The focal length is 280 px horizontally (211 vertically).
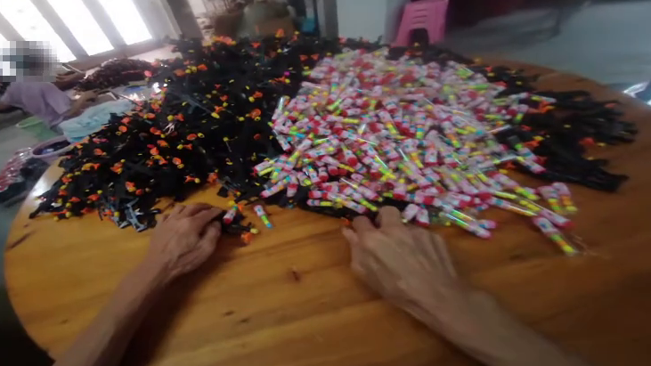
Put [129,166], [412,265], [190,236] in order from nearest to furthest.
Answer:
1. [412,265]
2. [190,236]
3. [129,166]

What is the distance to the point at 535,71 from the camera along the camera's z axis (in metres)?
0.69

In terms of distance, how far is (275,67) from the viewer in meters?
0.49

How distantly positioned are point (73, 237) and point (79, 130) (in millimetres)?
1266

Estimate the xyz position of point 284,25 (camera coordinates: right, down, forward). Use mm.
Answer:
(-621, -3261, 3944)

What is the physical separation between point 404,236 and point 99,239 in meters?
0.45

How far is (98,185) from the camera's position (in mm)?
455

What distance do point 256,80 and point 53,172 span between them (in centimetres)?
62.8

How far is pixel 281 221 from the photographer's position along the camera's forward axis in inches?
16.33

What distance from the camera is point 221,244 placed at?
1.272 feet

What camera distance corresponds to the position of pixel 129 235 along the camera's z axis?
0.40 meters

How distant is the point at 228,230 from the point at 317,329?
0.608 feet

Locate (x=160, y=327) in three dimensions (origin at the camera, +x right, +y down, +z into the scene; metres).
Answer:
(-0.179, 0.206, 0.293)

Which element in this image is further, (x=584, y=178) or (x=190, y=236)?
(x=584, y=178)

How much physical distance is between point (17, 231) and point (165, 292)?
42.5cm

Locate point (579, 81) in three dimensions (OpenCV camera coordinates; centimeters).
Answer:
(48.2, -27.5, 67.2)

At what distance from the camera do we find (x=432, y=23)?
2.66 metres

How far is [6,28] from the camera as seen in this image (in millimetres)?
3783

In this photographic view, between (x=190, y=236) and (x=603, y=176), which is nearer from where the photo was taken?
(x=190, y=236)

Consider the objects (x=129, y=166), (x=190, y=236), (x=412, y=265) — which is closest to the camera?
(x=412, y=265)

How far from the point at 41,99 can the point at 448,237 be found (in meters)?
2.40

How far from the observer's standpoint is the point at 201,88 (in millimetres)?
414
